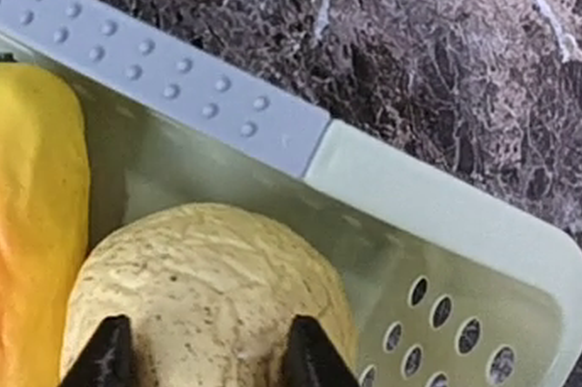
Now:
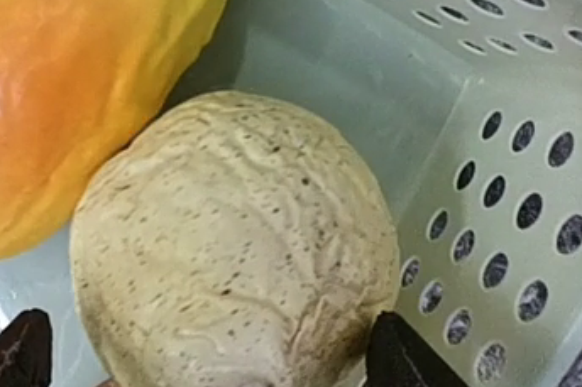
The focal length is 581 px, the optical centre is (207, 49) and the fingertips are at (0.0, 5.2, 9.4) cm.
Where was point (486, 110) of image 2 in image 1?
[414, 275]
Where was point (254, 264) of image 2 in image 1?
out of view
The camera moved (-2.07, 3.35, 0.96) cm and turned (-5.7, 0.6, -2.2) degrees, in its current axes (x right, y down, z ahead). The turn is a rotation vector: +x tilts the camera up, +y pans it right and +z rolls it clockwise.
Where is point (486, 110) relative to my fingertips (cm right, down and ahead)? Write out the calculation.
Same point in image 1: (414, 275)
Lens distortion: too large to triangulate
Depth ≈ 14.4 cm
Right of the camera ≈ 7.5 cm
Down from the camera ≈ 1.6 cm
From the fingertips = (right, down, depth) - fingertips = (7.5, 1.6, 14.4) - (0.0, 5.2, 9.4) = (7.5, -3.6, 5.0) cm
Would closing now pinch that exact spot? no
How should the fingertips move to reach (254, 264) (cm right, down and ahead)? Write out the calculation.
Same point in image 1: out of view, so can't triangulate
Depth ≈ 8.5 cm
Right of the camera ≈ 0.7 cm
Down from the camera ≈ 3.3 cm
From the fingertips = (right, down, depth) - fingertips = (0.7, 3.3, 8.5) - (0.0, 5.2, 9.4) = (0.7, -1.9, -0.9) cm
Would closing now pinch that exact spot? no
